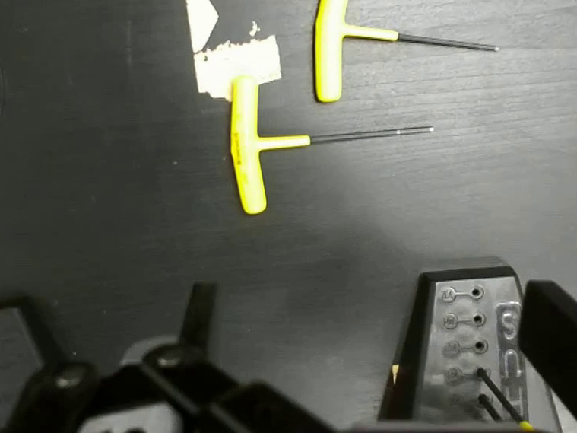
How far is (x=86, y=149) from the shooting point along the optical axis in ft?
1.085

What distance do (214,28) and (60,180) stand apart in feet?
0.423

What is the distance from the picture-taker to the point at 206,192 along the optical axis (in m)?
0.339

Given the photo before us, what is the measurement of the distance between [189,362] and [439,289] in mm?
261

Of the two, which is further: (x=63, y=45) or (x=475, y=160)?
(x=475, y=160)

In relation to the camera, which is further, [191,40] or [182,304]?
[182,304]

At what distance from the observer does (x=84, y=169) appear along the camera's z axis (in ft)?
1.091

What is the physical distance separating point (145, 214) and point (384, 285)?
156mm

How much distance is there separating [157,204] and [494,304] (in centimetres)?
21.5

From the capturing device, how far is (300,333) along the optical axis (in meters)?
0.356

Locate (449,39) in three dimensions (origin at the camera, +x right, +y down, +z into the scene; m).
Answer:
(0.093, -0.103, 0.333)

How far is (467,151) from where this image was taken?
343 millimetres

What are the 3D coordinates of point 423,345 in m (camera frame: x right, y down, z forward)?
(0.083, 0.081, 0.348)

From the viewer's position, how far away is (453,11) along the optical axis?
13.02 inches

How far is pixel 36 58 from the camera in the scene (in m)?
0.321

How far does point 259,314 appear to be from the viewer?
35.2 centimetres

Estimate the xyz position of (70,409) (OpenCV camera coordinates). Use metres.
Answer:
(-0.038, 0.034, 0.094)

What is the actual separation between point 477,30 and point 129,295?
262mm

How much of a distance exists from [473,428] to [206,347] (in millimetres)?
58

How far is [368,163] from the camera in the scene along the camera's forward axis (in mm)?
341
